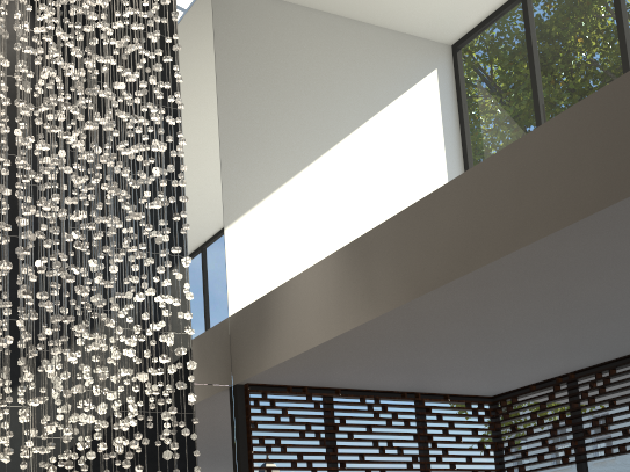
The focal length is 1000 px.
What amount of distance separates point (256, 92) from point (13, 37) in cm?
184

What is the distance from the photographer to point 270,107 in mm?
7873

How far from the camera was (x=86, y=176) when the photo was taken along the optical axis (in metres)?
6.24

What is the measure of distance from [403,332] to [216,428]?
1.66 m

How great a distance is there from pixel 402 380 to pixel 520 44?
2991 mm

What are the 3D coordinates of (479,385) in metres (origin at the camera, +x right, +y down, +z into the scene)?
(1.24, 1.12, 7.48)

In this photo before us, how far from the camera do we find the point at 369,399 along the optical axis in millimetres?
7367

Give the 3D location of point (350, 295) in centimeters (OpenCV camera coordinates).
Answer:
(20, 34, 572)

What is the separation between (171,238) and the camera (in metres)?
7.04

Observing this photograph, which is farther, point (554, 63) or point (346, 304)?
point (554, 63)

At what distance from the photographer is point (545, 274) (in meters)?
4.95

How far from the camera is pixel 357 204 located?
26.3 ft

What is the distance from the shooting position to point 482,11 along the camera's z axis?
8.66 m

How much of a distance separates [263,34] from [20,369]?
11.0 ft

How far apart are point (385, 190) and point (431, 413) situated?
6.04ft

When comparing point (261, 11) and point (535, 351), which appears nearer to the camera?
point (535, 351)

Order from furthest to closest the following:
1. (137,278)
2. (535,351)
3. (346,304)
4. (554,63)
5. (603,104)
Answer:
(554,63) > (535,351) > (346,304) > (137,278) > (603,104)

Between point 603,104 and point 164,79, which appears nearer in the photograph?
point 603,104

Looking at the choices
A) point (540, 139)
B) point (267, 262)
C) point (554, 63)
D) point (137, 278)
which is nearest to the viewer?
point (540, 139)

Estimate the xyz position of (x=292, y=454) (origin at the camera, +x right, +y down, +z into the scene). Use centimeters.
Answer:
(-15, 151, 682)

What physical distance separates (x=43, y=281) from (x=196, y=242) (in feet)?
4.72

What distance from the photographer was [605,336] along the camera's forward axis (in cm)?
627

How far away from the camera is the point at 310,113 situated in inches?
317
